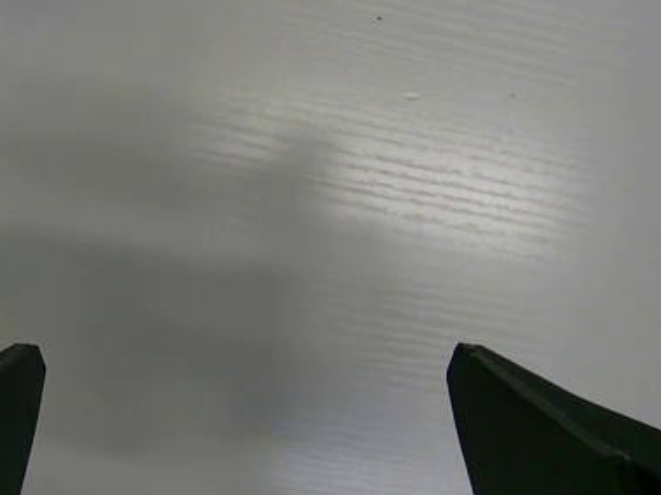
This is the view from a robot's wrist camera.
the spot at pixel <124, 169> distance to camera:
25.0 centimetres
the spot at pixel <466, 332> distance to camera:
26.3 centimetres
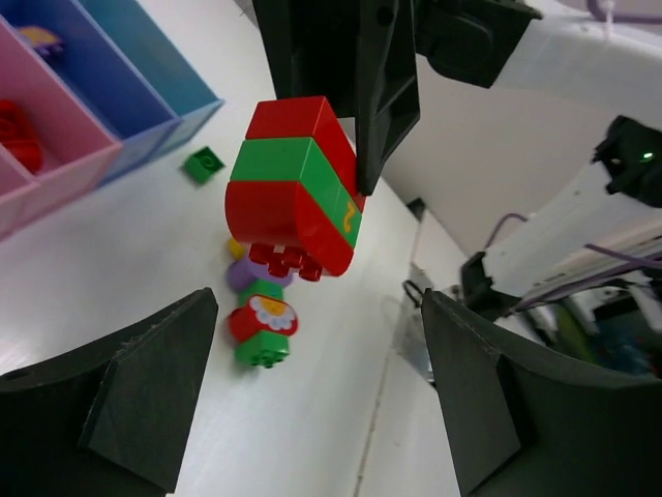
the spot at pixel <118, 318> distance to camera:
33.2 centimetres
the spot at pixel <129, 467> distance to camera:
8.8 centimetres
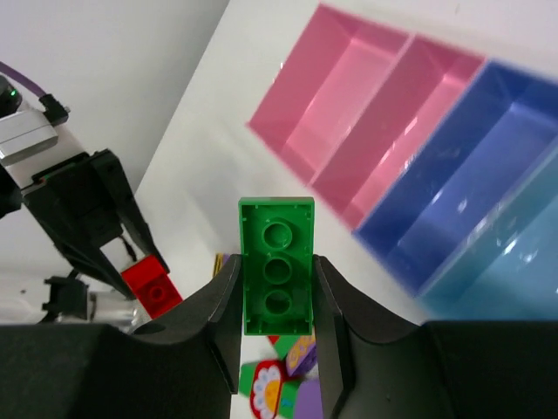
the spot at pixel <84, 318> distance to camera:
59.6 centimetres
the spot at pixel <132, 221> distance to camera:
32.6 centimetres
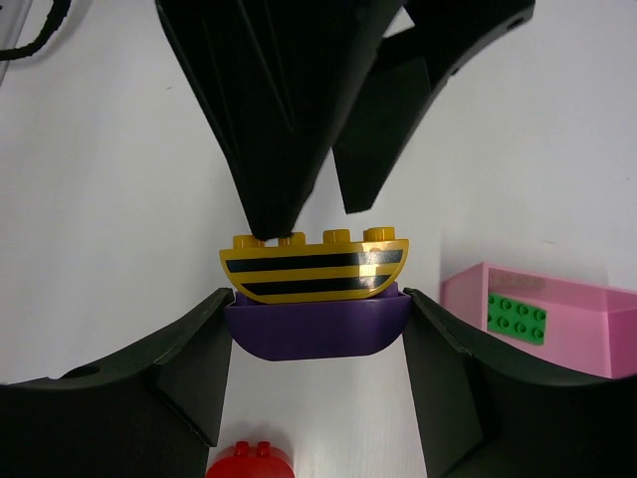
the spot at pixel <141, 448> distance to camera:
7.0 centimetres
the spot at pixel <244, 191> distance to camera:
12.1 centimetres
